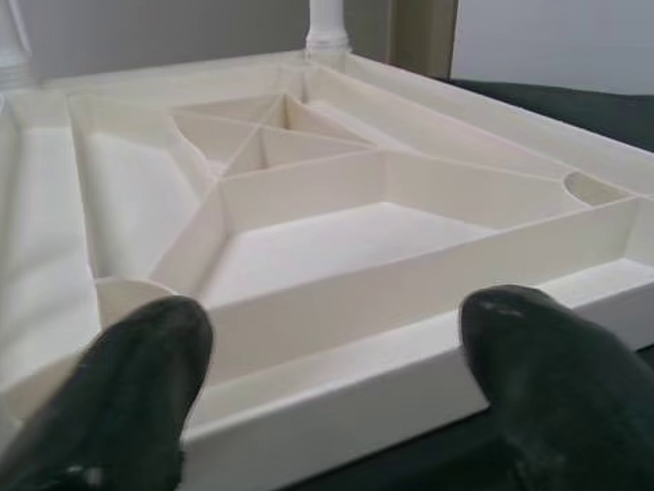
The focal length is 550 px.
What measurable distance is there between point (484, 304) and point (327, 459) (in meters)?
0.059

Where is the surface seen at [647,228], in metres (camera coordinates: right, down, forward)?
(0.116, -0.006, 0.205)

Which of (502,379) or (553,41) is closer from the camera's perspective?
(502,379)

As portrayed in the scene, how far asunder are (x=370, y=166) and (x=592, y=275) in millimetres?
107

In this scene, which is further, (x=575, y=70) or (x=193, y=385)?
(x=575, y=70)

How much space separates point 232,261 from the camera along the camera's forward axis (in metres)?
0.218

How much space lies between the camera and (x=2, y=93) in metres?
0.419

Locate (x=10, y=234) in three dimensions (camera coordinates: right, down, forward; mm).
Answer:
(-134, -5, 222)

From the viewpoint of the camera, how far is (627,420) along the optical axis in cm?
6.3

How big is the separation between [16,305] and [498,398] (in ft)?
0.513

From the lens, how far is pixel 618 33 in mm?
534

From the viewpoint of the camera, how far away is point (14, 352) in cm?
15.2

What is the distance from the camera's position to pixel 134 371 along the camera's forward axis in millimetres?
69

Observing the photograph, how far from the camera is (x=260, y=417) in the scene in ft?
0.371

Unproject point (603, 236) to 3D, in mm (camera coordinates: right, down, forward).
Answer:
(99, -3, 202)

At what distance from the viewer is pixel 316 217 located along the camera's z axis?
0.254m

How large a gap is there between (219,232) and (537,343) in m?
0.168

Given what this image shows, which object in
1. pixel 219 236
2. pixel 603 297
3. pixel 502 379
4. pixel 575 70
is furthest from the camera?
pixel 575 70

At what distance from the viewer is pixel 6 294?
0.180 m

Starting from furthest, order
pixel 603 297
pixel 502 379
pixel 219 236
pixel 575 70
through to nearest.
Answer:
pixel 575 70
pixel 219 236
pixel 603 297
pixel 502 379

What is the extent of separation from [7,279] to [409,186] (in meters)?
0.174

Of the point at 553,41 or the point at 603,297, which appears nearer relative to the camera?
the point at 603,297
